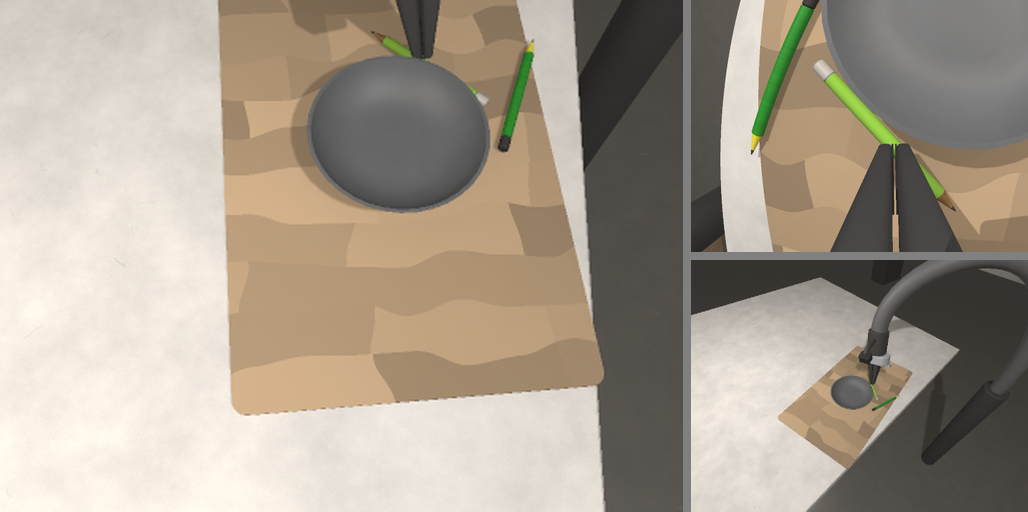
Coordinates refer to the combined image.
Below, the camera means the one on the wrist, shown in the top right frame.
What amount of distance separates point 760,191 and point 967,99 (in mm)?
158

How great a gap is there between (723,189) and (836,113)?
5.11 inches

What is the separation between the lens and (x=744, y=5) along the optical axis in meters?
0.161

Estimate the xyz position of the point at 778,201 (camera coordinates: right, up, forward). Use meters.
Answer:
(-0.061, -0.055, 0.181)

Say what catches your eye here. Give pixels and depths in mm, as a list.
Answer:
- pen (871, 121): 141 mm
- bowl (965, 51): 123 mm

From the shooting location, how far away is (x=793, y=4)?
149 millimetres

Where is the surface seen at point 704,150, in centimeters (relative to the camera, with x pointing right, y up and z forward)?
(-77.6, -12.1, 113.6)

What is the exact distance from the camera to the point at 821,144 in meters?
0.161

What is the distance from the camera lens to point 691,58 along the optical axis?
106.1 centimetres

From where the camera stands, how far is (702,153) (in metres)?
1.144

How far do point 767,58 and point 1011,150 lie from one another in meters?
0.161

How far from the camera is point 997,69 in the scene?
120 millimetres

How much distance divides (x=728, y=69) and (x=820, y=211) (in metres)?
0.122

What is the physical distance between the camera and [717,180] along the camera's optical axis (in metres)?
1.147

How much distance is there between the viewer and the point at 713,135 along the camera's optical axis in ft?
3.588
